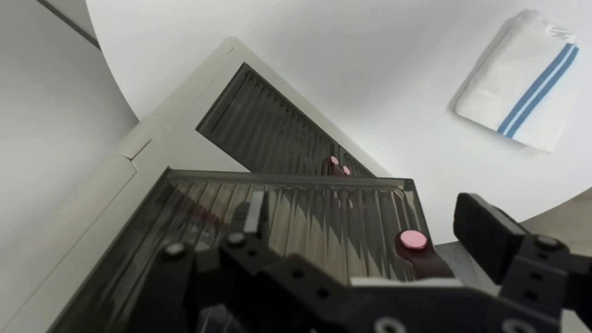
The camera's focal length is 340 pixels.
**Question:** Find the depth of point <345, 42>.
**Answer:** about 51.2 cm

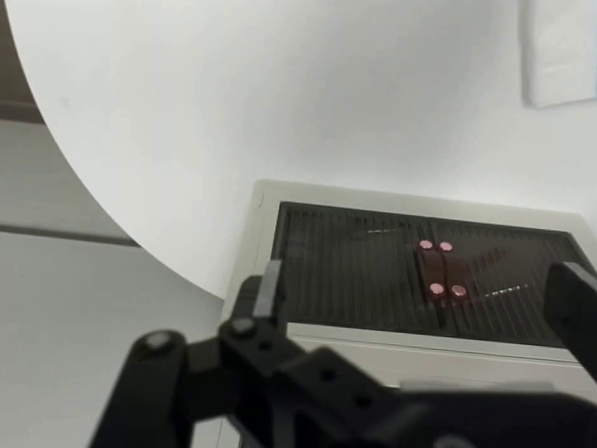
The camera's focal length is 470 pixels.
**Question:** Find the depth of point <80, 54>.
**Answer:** about 58.9 cm

